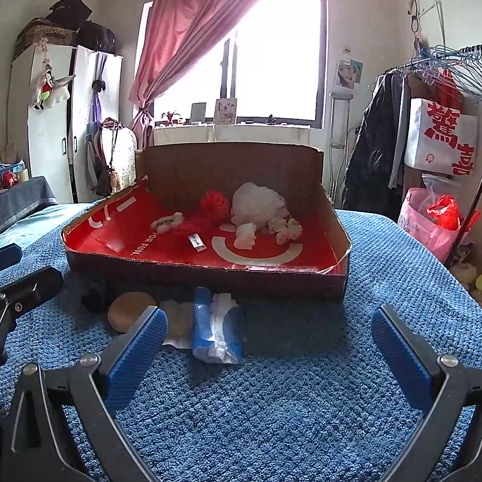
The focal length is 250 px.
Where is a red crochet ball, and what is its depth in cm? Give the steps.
Location: (214, 203)
Edges: (205, 194), (226, 219)
Apparent span = √((226 - 205)² + (219 - 194)²) = 33 px
True span ≈ 5.5 cm
Distance = focal length × true span / apparent span = 250 × 5.5 / 33 = 41.7 cm
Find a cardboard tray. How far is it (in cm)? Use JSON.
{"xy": [181, 172], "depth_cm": 45.3}
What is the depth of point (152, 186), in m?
0.468
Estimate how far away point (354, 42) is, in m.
1.444
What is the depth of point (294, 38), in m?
1.574
